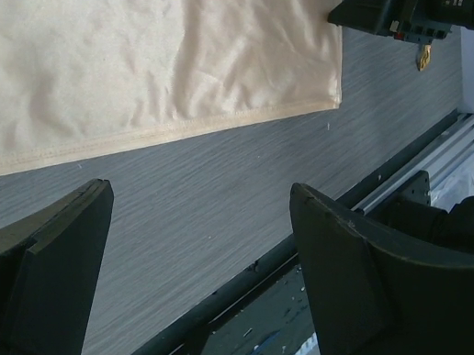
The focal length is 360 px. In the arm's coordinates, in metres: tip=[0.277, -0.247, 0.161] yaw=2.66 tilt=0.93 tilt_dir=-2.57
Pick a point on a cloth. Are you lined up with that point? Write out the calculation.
Cloth: pixel (81, 39)
Spot straight below the gripper: (92, 148)
Offset right in the image ≈ -0.007 m
Offset up in the image ≈ 0.080 m
Image right, in the arm's axes = (cos(yaw), sin(yaw)) = (cos(2.66), sin(2.66)) = (-0.886, 0.463)
Image up, in the arm's axes = (-sin(yaw), cos(yaw)) = (-0.463, -0.886)
Move = offset right × image right + offset up × image up = -0.007 × (-0.886, 0.463) + 0.080 × (-0.463, -0.886) = (-0.031, -0.074) m
Goal = tip + move = (0.277, -0.247) + (-0.031, -0.074) = (0.246, -0.321) m
Distance to move = √((-0.031)² + (-0.074)²) = 0.080 m
Lined up (within 0.02 m)? 0.080 ≥ 0.02, so no
